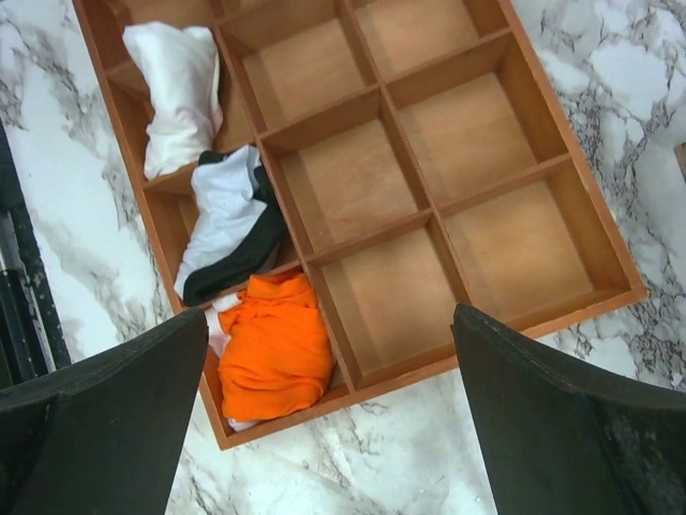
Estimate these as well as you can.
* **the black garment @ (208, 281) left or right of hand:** Left
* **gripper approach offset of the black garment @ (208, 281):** 72 millimetres
